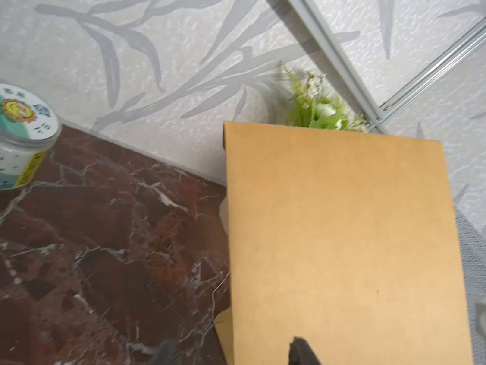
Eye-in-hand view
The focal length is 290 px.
Input: Pushing the small labelled jar at (8, 132) rightward: does that bring it nearer the image centre?
Output: yes
Input: Compared with the left side of the image, does the right side show more or less of the small labelled jar at (8, 132)?
Output: less
Input: Pulling the brown kraft-paper file bag at (345, 238) toward the side edge of the photo it's farthest from: right or left?
Output: left
